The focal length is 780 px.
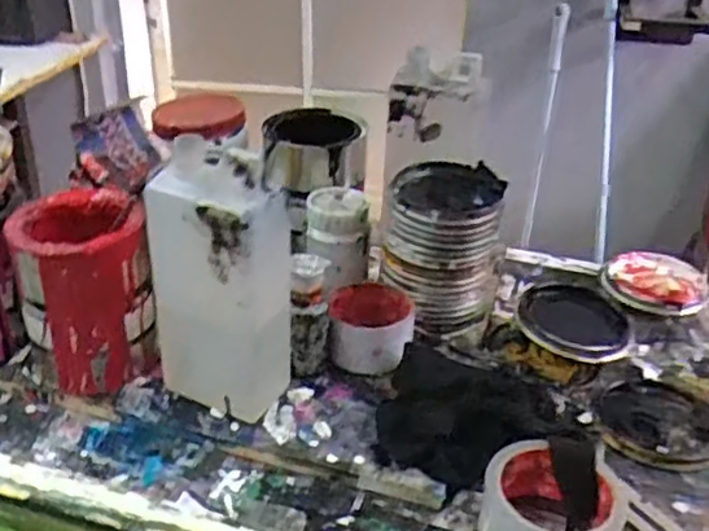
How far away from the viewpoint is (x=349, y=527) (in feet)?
1.864

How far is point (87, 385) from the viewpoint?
0.648 meters

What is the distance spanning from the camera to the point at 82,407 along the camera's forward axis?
650 mm

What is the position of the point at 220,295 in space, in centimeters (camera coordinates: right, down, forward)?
(-10.1, 2.3, 58.5)

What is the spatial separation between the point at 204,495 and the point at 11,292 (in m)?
0.264

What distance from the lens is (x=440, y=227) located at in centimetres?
68.2

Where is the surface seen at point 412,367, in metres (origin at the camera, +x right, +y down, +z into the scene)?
(0.049, 0.087, 0.671)

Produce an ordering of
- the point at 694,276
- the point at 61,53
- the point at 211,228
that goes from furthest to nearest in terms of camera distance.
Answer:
the point at 61,53, the point at 694,276, the point at 211,228

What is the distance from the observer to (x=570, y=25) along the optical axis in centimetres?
182.1

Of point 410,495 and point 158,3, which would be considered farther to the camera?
point 158,3

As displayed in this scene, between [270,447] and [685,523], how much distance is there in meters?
0.312

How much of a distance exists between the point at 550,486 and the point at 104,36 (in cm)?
186.2

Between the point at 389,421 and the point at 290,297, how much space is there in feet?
0.422

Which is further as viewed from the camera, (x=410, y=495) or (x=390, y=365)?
(x=390, y=365)

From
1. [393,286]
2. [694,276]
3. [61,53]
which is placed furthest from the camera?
[61,53]

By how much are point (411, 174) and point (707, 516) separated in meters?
0.368

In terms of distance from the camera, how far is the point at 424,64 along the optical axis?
30.46 inches

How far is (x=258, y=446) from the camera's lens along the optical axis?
2.026ft

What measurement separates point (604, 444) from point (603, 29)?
1.485 meters

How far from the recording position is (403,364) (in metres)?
0.668

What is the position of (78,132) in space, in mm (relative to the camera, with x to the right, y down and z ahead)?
(-257, -124, 715)

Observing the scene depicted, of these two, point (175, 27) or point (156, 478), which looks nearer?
point (156, 478)

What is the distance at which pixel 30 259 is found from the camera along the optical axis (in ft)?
1.942
